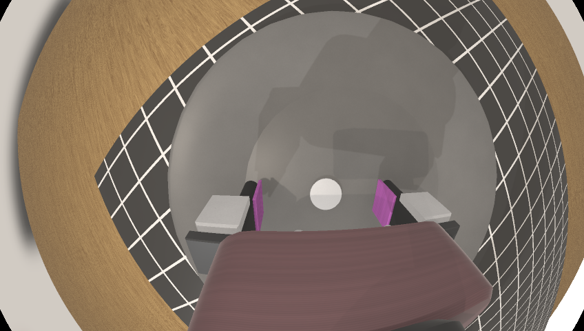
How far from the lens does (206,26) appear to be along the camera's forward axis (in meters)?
0.776

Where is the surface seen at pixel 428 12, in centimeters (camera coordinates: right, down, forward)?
(13.1, -14.7, 12.3)

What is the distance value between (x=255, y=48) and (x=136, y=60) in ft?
4.100

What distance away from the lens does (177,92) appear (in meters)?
0.146

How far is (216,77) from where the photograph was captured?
120 millimetres

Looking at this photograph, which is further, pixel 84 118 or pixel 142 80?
pixel 84 118

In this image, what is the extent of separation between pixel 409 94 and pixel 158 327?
1753 mm

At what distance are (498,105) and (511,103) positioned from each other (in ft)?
0.103

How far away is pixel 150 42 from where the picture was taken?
2.656ft

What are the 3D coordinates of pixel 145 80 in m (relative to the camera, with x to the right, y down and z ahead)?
(-0.778, -0.452, 0.814)

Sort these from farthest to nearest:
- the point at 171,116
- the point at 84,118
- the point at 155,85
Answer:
the point at 84,118 > the point at 155,85 > the point at 171,116

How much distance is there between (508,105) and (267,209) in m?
0.262

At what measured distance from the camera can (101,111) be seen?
0.856 m

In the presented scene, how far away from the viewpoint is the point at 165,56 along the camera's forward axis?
31.50 inches

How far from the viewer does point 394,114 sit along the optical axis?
0.128 meters

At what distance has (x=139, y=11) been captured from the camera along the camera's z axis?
2.690 ft

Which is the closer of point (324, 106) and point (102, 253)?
point (324, 106)
